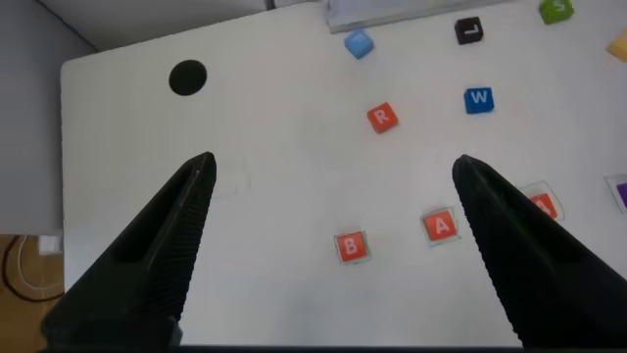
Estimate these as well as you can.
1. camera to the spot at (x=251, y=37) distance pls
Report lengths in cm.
roughly 47.3cm
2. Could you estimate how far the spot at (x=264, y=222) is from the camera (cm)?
roughly 40.9cm
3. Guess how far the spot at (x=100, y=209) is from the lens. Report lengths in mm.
roughly 432mm
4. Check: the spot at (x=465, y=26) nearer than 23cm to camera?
no
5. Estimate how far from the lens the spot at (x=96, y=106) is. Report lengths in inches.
roughly 18.5in
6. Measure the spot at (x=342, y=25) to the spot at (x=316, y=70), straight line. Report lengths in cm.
roughly 7.4cm
